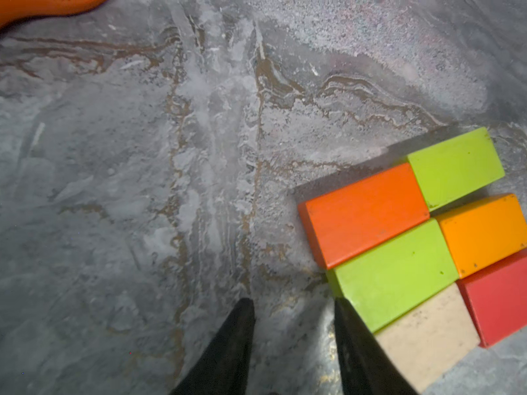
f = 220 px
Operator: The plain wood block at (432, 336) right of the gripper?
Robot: yes
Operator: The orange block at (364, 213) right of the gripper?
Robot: yes
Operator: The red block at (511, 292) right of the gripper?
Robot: yes
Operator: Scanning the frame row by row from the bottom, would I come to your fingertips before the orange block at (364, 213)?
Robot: yes
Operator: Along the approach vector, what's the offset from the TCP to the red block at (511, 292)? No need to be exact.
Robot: 11 mm
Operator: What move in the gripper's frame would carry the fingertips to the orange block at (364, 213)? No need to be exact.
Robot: right by 31 mm, up by 34 mm and forward by 20 mm
